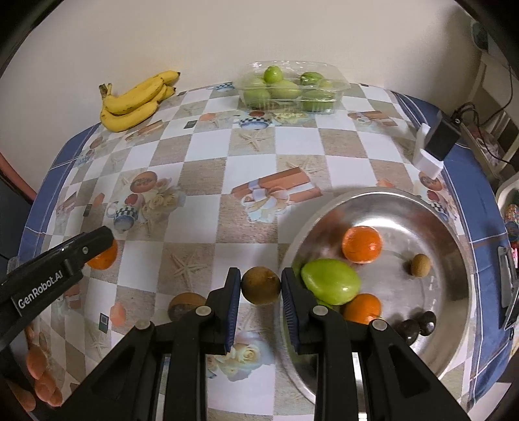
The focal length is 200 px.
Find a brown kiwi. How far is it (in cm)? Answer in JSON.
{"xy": [261, 285], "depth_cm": 11.5}
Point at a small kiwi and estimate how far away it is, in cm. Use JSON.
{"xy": [420, 265], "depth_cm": 15.3}
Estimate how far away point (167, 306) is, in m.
0.183
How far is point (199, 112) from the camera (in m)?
0.324
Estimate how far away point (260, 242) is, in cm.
20.5
